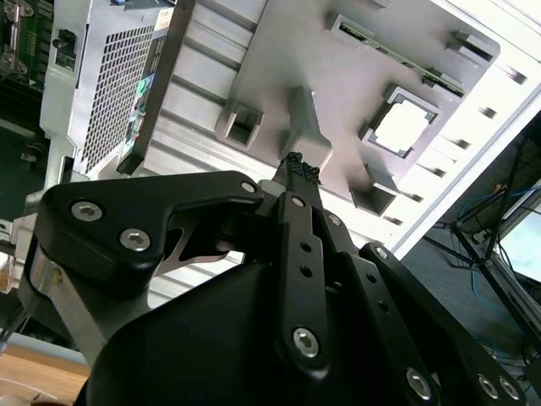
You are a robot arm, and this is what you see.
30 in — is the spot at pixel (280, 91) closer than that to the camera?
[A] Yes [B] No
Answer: [A]
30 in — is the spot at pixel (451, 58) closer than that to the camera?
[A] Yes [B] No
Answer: [A]
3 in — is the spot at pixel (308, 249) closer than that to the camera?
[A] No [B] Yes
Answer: [A]
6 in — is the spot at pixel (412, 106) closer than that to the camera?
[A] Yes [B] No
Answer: [B]
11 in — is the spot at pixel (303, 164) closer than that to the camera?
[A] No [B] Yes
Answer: [B]
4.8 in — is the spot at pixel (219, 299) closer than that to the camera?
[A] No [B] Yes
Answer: [B]
